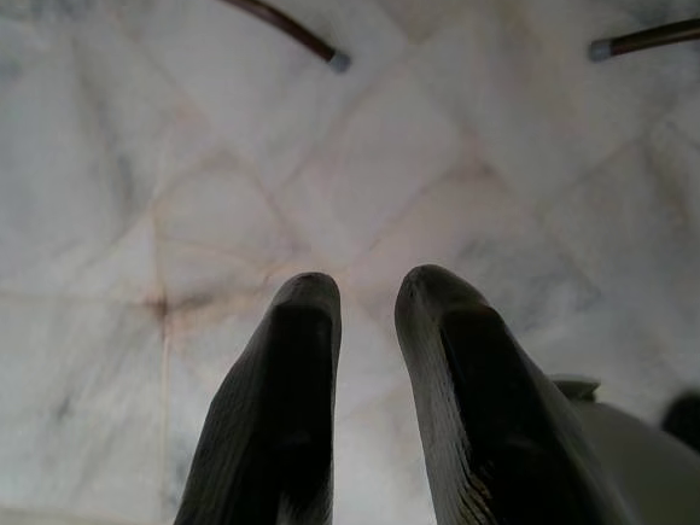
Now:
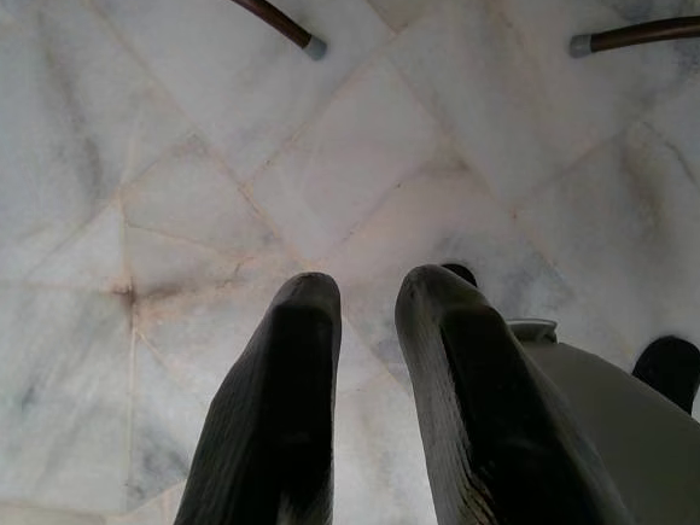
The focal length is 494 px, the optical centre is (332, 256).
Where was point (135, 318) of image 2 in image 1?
[168, 328]
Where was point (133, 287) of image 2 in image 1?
[165, 298]
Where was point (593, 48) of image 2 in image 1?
[613, 52]
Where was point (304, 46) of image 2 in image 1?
[328, 60]
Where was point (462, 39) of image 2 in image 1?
[482, 48]
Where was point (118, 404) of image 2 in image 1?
[152, 415]
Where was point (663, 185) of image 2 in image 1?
[689, 184]
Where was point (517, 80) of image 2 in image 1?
[537, 86]
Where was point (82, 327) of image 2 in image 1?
[116, 339]
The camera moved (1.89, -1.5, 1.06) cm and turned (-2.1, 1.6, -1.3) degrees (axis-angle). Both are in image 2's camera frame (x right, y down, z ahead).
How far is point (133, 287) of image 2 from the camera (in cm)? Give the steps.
Same point in image 1: (165, 298)
Lens distortion: small
Corrected for the turn = (165, 298) rotated by (2.1, -1.6, 1.3) degrees = (149, 276)
Parallax in x = 149 - 133 = 16 px
Pixels from centre = 149 - 332 = -183 px
Depth = (focal length * move right - pixels from centre * move ahead) / parallax = (494 * 1.89 - (-183) * 1.06) / 16 = (933.66 - (-193.98)) / 16 = 1127.64 / 16 = 70.5 cm
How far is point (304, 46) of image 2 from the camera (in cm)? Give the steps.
Same point in image 1: (328, 60)
Lens distortion: small
Corrected for the turn = (328, 60) rotated by (2.1, -1.6, 1.3) degrees = (319, 38)
Parallax in x = 319 - 304 = 15 px
Pixels from centre = 319 - 332 = -13 px
Depth = (focal length * move right - pixels from centre * move ahead) / parallax = (494 * 1.89 - (-13) * 1.06) / 15 = (933.66 - (-13.78)) / 15 = 947.44 / 15 = 63.2 cm
